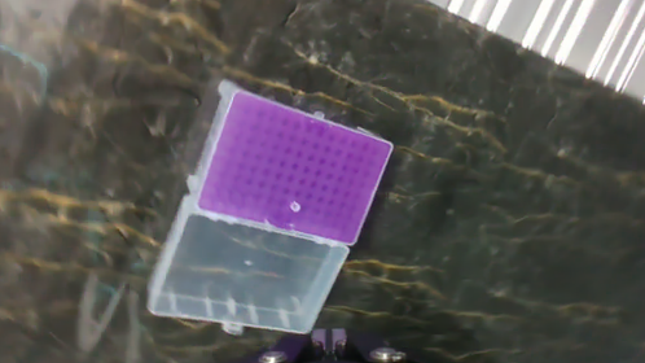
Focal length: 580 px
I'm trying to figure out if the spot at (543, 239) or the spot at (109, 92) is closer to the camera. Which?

spot at (109, 92)

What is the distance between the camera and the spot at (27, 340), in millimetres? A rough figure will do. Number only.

415

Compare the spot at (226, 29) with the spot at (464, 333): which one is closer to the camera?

spot at (226, 29)

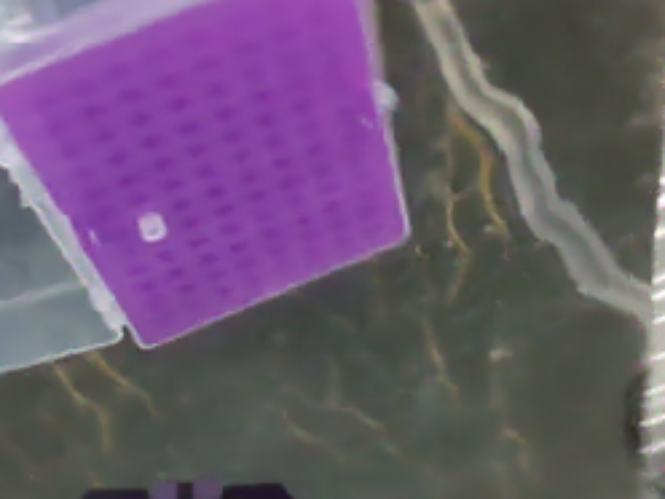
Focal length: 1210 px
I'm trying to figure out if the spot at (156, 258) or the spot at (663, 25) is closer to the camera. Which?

spot at (156, 258)

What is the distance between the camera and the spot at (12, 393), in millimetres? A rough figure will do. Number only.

412

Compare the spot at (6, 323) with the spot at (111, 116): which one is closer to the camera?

spot at (111, 116)

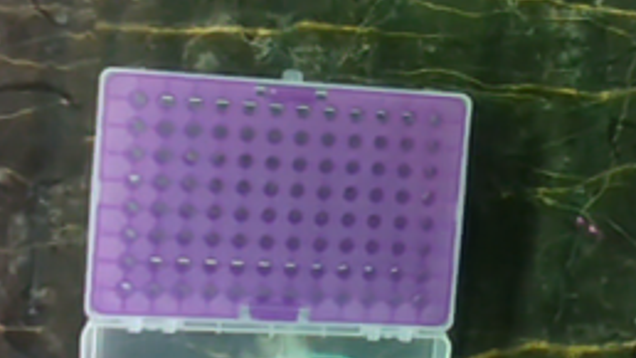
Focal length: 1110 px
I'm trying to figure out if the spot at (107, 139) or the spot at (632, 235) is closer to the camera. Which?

spot at (107, 139)

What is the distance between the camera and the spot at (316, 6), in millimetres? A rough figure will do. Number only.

408

